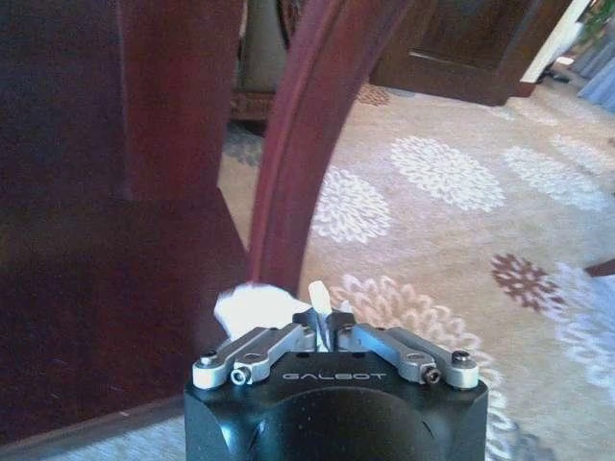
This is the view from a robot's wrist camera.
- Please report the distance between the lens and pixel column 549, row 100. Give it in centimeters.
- 246.9 centimeters.
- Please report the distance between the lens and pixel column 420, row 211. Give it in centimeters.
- 111.9 centimeters.
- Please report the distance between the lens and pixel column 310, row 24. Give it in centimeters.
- 29.0 centimeters.
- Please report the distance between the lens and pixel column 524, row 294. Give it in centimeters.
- 97.4 centimeters.
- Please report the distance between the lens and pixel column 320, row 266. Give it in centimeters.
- 85.8 centimeters.
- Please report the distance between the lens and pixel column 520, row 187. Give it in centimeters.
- 141.8 centimeters.
